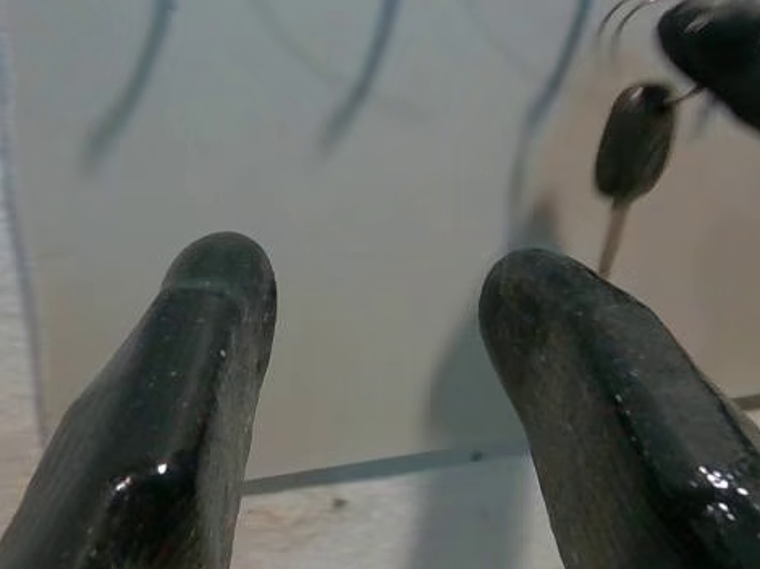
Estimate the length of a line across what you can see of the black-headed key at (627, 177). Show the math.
Actual size ≈ 1.8 cm
Edges: (593, 167), (655, 185)
Size in the image = √((655 − 593)² + (185 − 167)²) = 65 px
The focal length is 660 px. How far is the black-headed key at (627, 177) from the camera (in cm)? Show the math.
Depth = focal length × actual size ÷ size in the image = 660 × 1.8 ÷ 65 = 18.3 cm
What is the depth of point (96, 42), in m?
0.176
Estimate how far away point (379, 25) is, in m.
0.194
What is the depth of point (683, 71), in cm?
15.7
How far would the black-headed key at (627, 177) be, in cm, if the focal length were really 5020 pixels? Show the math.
Depth = focal length × actual size ÷ size in the image = 5020 × 1.8 ÷ 65 = 139.0 cm
